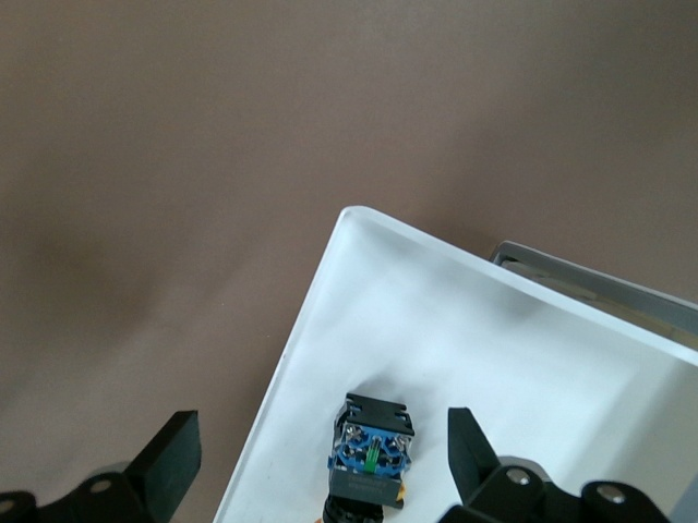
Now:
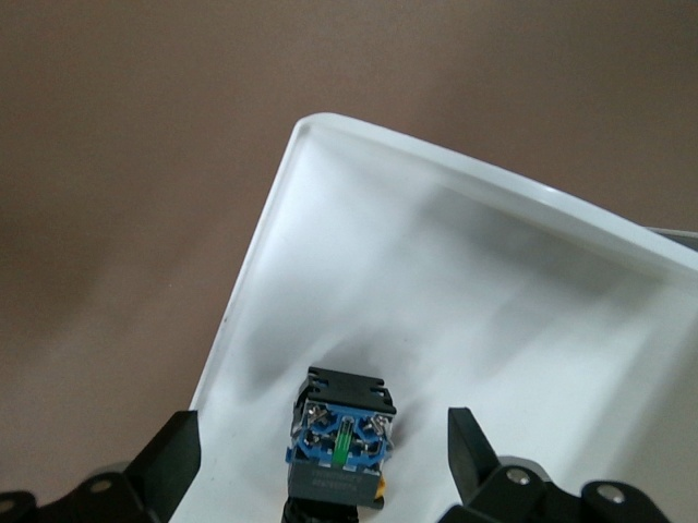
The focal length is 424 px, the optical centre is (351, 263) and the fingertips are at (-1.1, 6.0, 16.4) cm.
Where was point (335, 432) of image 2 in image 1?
[367, 447]
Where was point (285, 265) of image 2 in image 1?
[330, 317]
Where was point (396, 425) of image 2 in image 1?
[415, 443]
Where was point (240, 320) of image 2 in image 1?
[294, 357]
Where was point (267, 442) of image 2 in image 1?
[312, 452]
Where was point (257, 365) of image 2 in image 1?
[306, 391]
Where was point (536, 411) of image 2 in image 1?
[533, 435]
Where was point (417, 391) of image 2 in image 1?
[433, 416]
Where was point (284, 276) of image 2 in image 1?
[329, 325]
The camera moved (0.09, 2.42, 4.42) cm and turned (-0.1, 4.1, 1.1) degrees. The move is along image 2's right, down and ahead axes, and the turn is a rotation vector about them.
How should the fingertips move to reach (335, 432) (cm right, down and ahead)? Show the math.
Same point in image 1: (367, 447)
Lens distortion: small, but the parallax is too slight for a reliable depth
Depth by eye ≈ 15.1 cm
Right of the camera = (x − centre x) × depth ÷ focal length = (335 − 351) × 15.1 ÷ 424 = -0.6 cm
Down from the camera = (y − centre y) × depth ÷ focal length = (432 − 263) × 15.1 ÷ 424 = 6.0 cm
Offset = (right, down, depth) − fingertips = (-0.6, 6.0, 15.1) − (-1.1, 6.0, 16.4) = (0.5, 0.0, -1.3) cm
Between the fingers? yes
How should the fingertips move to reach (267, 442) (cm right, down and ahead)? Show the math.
Same point in image 1: (312, 452)
Lens distortion: small
With the camera's turn undone = (312, 452) rotated by (0.1, -4.1, -1.1) degrees = (285, 454)
Parallax in x = 285 − 267 = 18 px
Pixels from centre = 285 − 351 = -66 px
Depth = (focal length × move right − pixels from centre × move ahead) ÷ parallax = (424 × 0.09 − (-66) × 4.42) ÷ 18 = (38.16 − (-291.72)) ÷ 18 = 329.88 ÷ 18 = 18.3 cm
Right of the camera = (x − centre x) × depth ÷ focal length = (267 − 351) × 18.3 ÷ 424 = -3.6 cm
Down from the camera = (y − centre y) × depth ÷ focal length = (442 − 263) × 18.3 ÷ 424 = 7.7 cm
Offset = (right, down, depth) − fingertips = (-3.6, 7.7, 18.3) − (-1.1, 6.0, 16.4) = (-2.5, 1.7, 1.9) cm
Between the fingers? no
